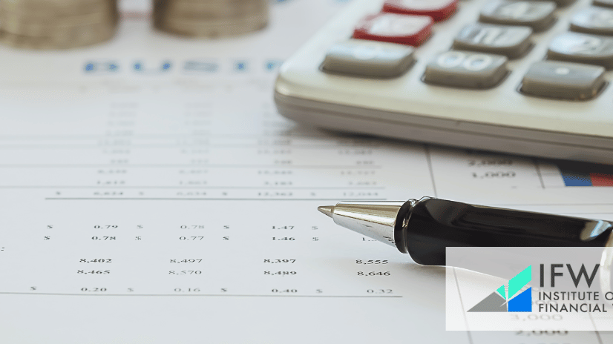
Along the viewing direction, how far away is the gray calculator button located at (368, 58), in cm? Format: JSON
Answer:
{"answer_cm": 22.0}
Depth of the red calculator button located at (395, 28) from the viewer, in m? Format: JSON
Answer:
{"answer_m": 0.231}
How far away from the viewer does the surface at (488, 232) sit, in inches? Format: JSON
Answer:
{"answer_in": 7.0}
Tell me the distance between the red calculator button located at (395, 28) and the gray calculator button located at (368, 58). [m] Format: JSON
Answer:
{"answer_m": 0.014}
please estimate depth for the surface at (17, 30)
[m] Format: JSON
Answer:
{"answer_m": 0.262}
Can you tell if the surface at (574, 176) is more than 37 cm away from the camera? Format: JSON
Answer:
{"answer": false}
